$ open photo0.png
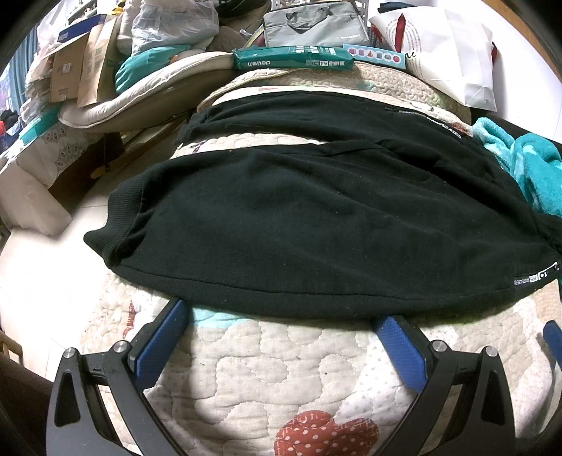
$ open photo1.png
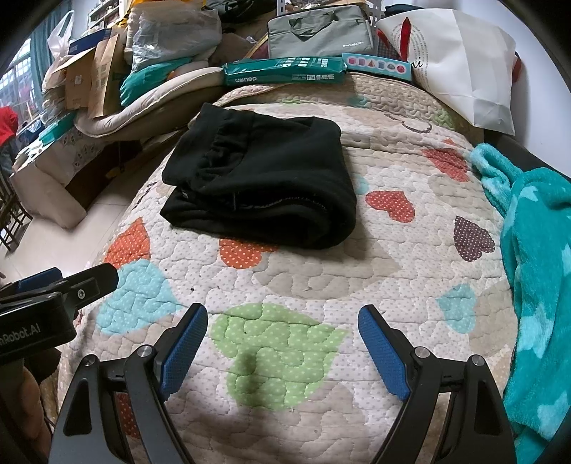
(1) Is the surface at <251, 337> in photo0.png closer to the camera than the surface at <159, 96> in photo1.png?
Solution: yes
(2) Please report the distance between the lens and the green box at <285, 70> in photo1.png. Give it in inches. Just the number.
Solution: 16.6
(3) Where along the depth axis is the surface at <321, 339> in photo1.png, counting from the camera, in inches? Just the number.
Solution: 5.9
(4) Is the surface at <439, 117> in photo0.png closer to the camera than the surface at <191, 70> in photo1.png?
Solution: yes
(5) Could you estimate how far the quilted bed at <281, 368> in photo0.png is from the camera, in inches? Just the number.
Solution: 3.4
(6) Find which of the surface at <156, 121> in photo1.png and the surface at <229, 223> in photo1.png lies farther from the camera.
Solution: surface at <156, 121> in photo1.png
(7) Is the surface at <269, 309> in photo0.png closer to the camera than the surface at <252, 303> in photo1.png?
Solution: yes
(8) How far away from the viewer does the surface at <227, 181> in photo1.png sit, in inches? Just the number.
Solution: 6.9
